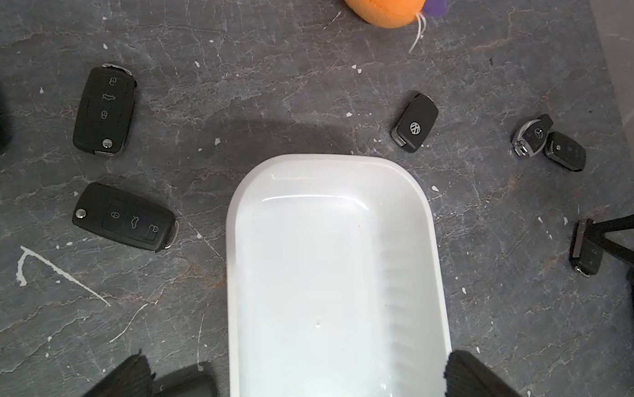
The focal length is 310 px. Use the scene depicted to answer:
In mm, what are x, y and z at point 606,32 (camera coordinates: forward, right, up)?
(563, 496, 267)

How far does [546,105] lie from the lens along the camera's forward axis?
44.8 centimetres

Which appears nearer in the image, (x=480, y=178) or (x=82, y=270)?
(x=82, y=270)

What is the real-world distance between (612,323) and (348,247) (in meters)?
0.38

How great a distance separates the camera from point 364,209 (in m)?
0.30

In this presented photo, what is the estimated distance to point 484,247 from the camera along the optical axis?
357mm

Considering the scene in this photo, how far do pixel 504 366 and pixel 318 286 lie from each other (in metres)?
0.23

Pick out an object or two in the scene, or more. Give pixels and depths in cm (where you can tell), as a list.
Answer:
- storage box [335,280]: 27.6 cm
- three-button flip key [587,249]

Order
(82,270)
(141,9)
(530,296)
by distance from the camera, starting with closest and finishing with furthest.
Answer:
(82,270) < (141,9) < (530,296)

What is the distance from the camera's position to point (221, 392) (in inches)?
9.05

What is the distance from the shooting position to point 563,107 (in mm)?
461

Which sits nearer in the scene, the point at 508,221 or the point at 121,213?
the point at 121,213

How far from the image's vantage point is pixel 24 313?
7.65 inches

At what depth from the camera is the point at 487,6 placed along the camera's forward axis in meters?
0.44

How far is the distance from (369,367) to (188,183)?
8.54 inches

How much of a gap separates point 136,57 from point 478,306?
1.315 ft

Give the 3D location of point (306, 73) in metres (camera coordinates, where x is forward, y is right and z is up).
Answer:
(0.310, -0.012, 0.117)

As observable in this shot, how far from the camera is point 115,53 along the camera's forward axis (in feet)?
0.81
